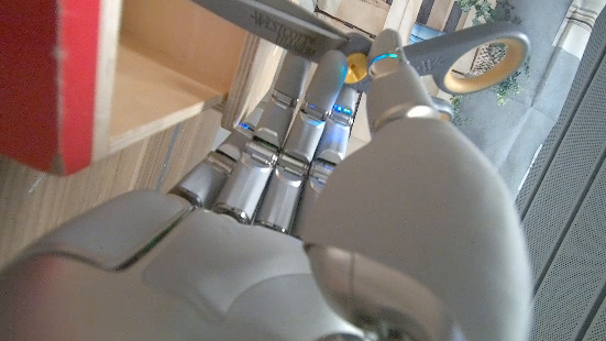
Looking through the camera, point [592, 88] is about 121.8 cm away.
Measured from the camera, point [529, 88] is 65.2 cm away.
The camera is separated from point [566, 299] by 107.7 cm.
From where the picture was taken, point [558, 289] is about 111.1 cm away.
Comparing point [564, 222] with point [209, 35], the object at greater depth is point [564, 222].
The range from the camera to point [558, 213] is 119.3 cm.
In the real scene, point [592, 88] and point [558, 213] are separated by 61.1 cm, point to point.
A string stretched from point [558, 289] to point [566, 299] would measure 4.2 cm.
